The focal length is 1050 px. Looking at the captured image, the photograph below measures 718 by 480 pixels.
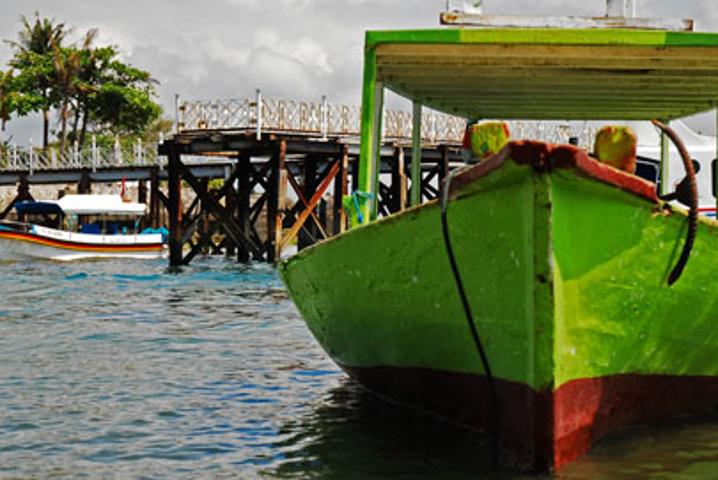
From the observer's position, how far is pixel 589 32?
6.37 m

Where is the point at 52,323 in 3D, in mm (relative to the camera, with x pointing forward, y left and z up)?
(13076, 3860, -1050)

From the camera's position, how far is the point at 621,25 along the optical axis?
662cm

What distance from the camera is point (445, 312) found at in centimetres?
563

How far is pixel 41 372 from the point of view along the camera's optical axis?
8830 millimetres

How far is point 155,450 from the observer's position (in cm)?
602

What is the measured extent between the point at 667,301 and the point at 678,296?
0.08 metres

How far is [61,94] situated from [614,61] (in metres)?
45.2

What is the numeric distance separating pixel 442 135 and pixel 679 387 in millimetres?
21597

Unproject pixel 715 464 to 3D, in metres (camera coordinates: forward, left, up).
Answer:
(5.79, -1.93, -1.22)

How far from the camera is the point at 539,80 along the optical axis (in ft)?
25.1

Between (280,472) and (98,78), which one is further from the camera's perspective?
(98,78)

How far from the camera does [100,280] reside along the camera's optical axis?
73.8 feet

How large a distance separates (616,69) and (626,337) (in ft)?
8.07

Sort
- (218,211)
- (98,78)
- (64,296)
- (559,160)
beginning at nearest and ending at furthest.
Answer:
(559,160), (64,296), (218,211), (98,78)

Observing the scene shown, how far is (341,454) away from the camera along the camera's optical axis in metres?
6.01

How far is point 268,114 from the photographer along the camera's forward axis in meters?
24.9

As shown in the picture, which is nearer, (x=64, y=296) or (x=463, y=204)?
(x=463, y=204)

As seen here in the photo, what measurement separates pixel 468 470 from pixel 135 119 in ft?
151

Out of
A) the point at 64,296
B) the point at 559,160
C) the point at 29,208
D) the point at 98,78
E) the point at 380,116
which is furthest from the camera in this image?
the point at 98,78

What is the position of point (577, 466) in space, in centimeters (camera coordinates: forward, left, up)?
(555, -113, -118)

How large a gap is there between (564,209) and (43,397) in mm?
4472

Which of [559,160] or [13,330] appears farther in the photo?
[13,330]
